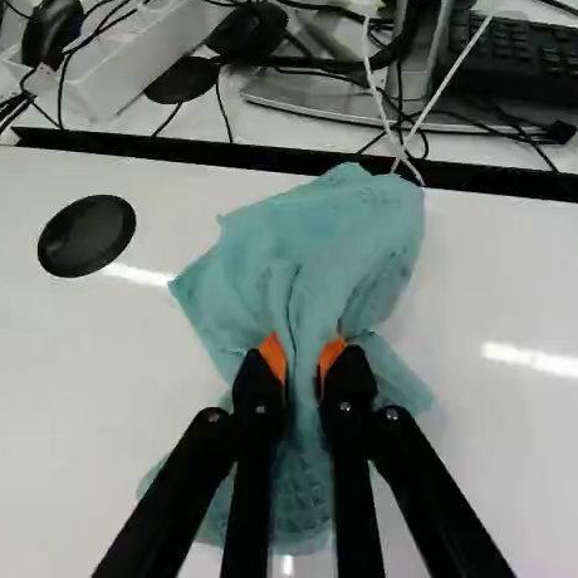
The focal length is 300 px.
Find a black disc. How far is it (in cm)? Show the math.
Position in the image: (89, 233)
Edges: (39, 259), (133, 212)
Size in the image = √((133 − 39)² + (259 − 212)²) = 105 px
True size ≈ 9.1 cm
Depth = focal length × true size / size in the image = 300 × 9.1 / 105 = 26.0 cm
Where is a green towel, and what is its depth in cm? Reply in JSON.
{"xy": [316, 260], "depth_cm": 15.5}
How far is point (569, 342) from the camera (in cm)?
19.5
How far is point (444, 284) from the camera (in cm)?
21.9
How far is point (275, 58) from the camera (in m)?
0.304
